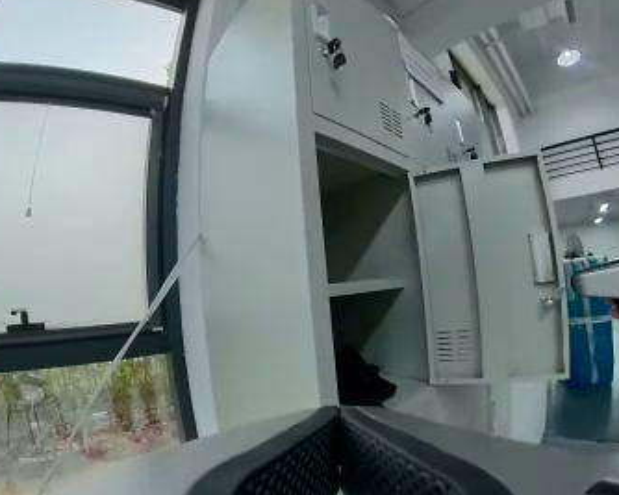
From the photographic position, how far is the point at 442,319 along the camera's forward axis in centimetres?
47.6

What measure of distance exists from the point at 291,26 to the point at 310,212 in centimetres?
31.0

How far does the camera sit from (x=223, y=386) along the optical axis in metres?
0.548

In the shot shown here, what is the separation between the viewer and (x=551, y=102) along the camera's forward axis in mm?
4105

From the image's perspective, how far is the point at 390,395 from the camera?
16.74 inches

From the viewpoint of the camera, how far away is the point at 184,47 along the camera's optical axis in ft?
3.176

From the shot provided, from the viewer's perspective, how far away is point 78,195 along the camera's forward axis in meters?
0.729

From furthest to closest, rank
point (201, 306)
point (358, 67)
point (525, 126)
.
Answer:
point (525, 126) > point (201, 306) > point (358, 67)

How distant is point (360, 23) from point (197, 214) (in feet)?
1.906

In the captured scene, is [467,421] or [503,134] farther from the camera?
[503,134]

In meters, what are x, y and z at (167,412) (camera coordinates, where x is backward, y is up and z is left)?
(-0.797, -0.540, 0.485)

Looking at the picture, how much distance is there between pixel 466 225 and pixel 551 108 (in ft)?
20.862

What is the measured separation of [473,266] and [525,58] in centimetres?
614.8

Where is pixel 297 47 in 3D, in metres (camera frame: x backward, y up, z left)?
(-0.383, 0.305, 0.022)

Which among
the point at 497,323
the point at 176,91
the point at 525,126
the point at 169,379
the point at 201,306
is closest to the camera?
the point at 497,323

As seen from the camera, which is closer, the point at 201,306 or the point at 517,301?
the point at 517,301

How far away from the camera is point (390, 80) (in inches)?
21.64

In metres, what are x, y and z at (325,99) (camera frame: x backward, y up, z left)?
(-0.401, 0.225, -0.021)

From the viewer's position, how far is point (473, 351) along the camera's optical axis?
1.430 feet

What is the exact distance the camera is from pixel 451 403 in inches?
19.31

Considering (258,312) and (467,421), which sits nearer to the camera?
(258,312)

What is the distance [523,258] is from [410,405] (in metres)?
0.326

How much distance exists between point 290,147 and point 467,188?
33.1 centimetres
